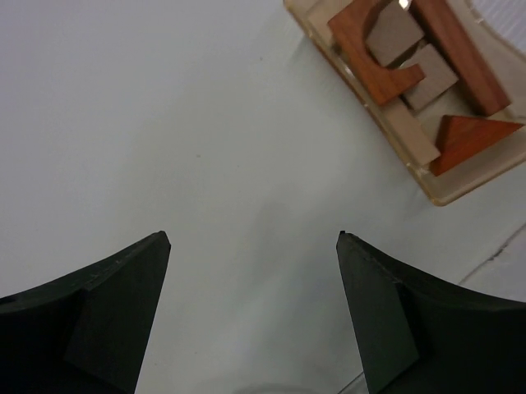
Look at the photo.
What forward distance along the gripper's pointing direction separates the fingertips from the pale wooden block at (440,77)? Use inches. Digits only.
4.2

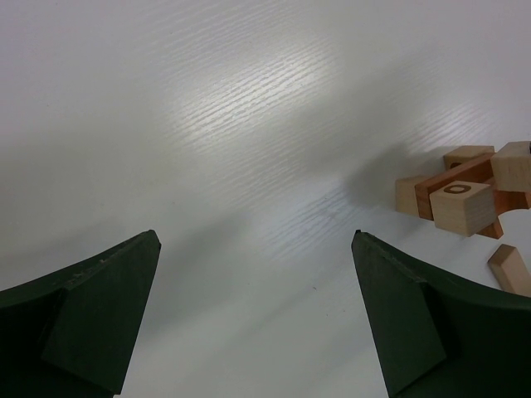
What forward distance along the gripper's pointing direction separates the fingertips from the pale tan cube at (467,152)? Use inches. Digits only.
5.5

